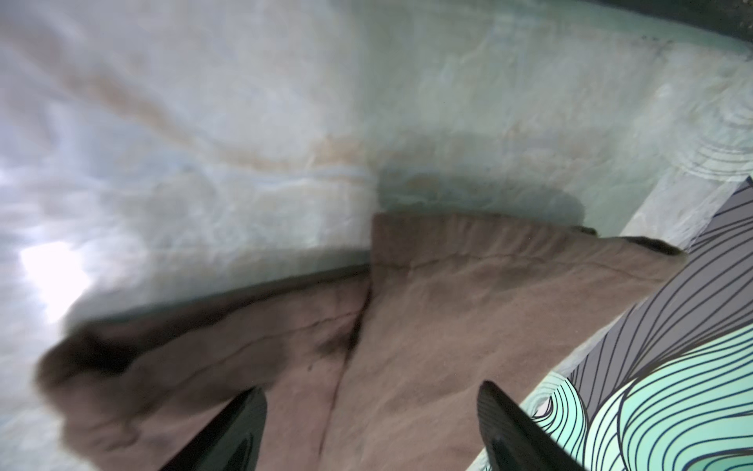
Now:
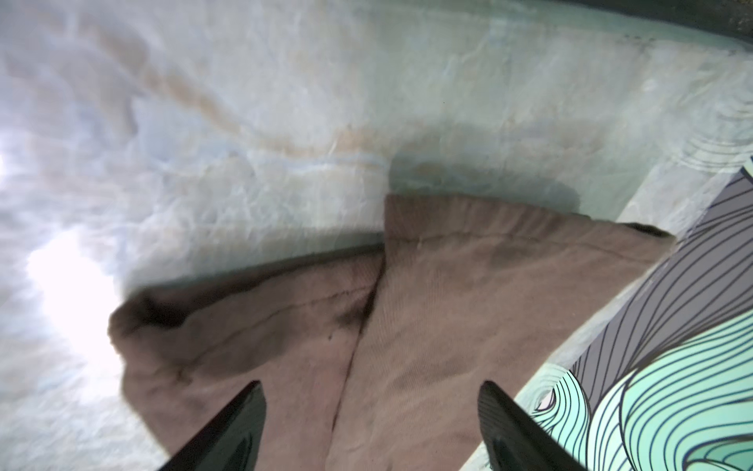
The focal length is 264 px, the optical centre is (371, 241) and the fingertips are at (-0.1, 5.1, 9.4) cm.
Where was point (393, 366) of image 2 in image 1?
[384, 391]
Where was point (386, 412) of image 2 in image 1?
[377, 434]
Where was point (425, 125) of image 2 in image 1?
[419, 134]
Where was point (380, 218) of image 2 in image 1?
[368, 237]
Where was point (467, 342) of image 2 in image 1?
[464, 360]
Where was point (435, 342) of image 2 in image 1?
[430, 363]
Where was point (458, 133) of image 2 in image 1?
[456, 143]
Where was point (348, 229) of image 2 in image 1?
[331, 250]
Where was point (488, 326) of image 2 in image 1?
[486, 344]
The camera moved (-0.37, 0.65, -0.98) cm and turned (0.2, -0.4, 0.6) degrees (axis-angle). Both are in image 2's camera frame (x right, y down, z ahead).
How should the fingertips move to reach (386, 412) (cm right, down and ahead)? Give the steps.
In image 1: (377, 434)
Lens distortion: small
Without the rotation = (377, 434) rotated by (-0.2, 0.4, -0.6) degrees = (381, 435)
Parallax in y = 435 - 412 = 23 px
Pixels from centre = 435 - 241 = 194 px
Depth = (focal length * move down - pixels from centre * move ahead) / parallax = (264 * 0.65 - 194 * (-0.98)) / 23 = (171.6 - (-190.12)) / 23 = 361.72 / 23 = 15.7 cm
Right of the camera: about 0.9 cm
Down from the camera: about 9.5 cm
From the fingertips = (right, down, depth) - fingertips = (0.9, 9.5, 15.7) - (-0.1, 5.1, 9.4) = (1.0, 4.4, 6.3) cm
Between the fingers? no
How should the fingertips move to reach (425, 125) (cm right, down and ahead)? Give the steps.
In image 1: (419, 134)
Lens distortion: small
Without the rotation = (419, 134) rotated by (-0.2, 0.4, -0.6) degrees = (420, 134)
Parallax in y = 134 - 125 = 9 px, too small to triangulate
Estimated depth: about 8.1 cm
Right of the camera: about 1.7 cm
Down from the camera: about -3.3 cm
From the fingertips = (right, down, depth) - fingertips = (1.7, -3.3, 8.1) - (-0.1, 5.1, 9.4) = (1.8, -8.4, -1.3) cm
Between the fingers? no
